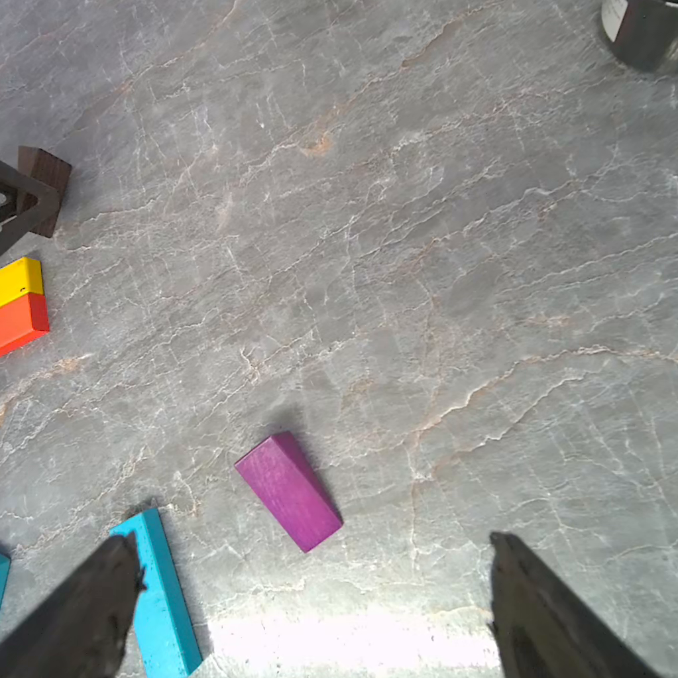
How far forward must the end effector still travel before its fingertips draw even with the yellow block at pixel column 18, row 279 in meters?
0.263
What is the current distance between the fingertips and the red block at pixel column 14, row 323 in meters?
0.341
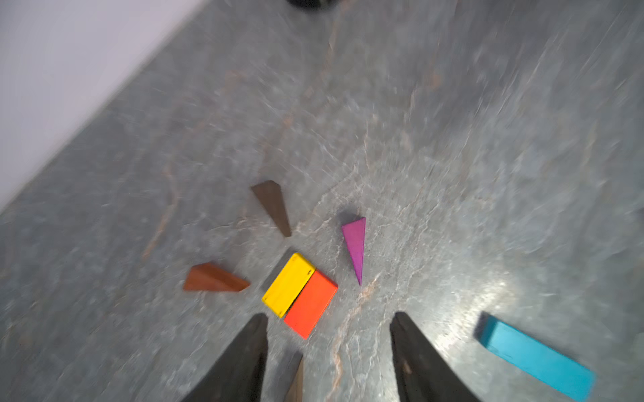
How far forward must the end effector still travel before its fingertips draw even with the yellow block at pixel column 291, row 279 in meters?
0.118
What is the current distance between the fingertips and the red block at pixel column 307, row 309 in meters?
0.156
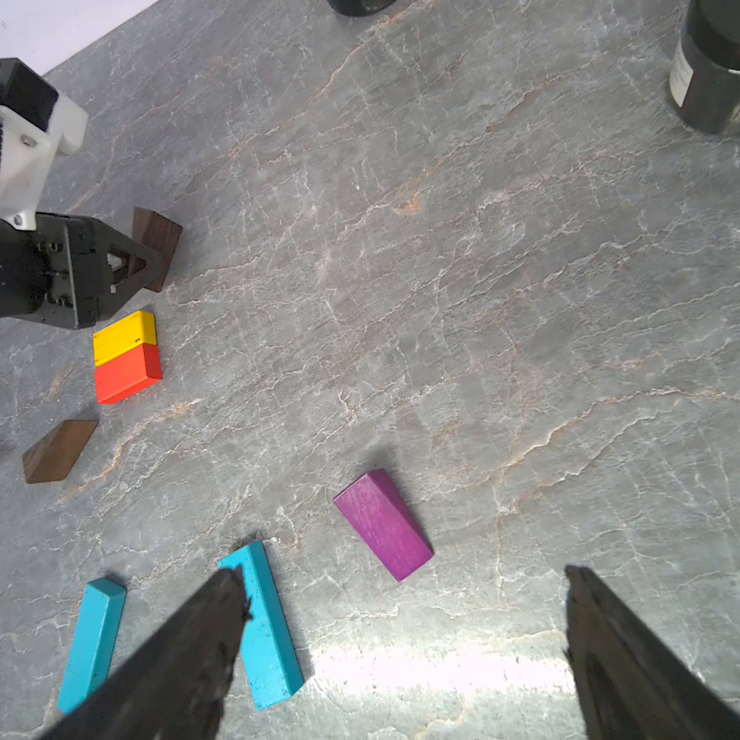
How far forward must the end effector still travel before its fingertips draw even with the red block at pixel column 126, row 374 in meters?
0.245
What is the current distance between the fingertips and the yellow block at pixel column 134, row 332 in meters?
0.354
